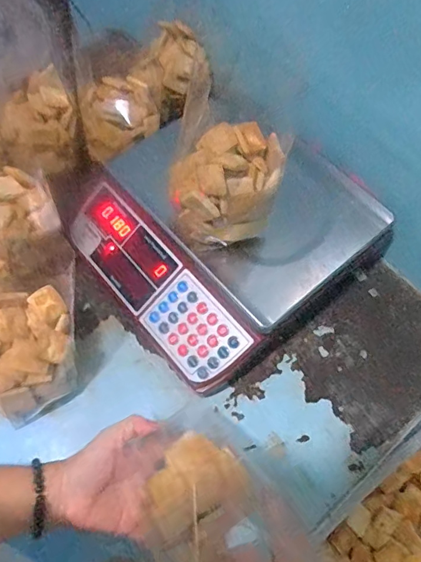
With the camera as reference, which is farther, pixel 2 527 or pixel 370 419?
pixel 370 419

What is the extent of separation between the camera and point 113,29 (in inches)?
25.51

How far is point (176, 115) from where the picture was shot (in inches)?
28.90

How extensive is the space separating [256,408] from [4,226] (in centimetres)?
37.0

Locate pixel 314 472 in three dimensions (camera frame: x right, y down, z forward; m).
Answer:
(0.121, 0.222, 0.532)

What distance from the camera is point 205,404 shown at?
22.21 inches

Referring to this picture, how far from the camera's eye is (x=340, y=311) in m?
0.622

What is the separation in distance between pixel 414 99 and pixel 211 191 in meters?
0.438

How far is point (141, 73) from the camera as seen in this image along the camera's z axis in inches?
26.69

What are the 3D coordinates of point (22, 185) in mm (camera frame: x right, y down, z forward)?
(-224, -113, 550)

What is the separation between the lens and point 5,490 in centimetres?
40.0

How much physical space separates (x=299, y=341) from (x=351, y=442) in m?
0.136

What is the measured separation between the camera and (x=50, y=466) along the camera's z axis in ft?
1.389

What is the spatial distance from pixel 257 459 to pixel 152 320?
0.668ft

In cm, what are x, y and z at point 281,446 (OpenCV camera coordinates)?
(8.4, 19.4, 54.0)

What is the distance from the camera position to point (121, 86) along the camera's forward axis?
62.2 cm

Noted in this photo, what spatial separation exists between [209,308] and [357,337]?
215 mm

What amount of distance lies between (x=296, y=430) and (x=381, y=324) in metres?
0.191

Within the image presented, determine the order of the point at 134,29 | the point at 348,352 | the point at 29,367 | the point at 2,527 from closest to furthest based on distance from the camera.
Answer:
the point at 2,527, the point at 29,367, the point at 348,352, the point at 134,29

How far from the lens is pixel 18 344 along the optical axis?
481 mm

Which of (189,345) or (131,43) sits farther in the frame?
(131,43)

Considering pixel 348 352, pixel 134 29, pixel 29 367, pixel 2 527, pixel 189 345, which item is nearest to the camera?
pixel 2 527
